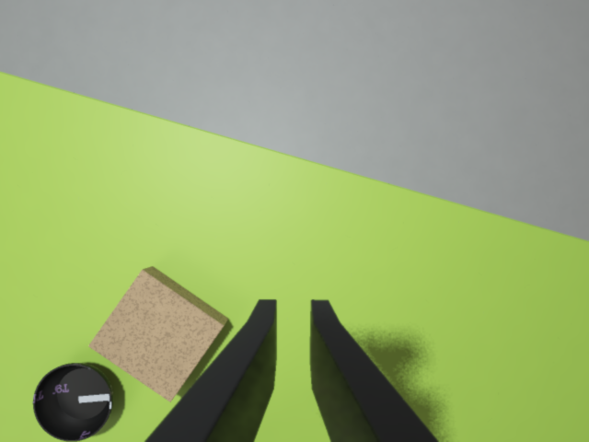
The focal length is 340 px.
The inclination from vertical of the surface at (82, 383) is 90°.
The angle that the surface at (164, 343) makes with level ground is 0°.
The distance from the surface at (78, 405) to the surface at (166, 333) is 6 inches.
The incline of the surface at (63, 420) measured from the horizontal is 47°.
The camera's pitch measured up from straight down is 1°.
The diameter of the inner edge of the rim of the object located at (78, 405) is 3 inches.
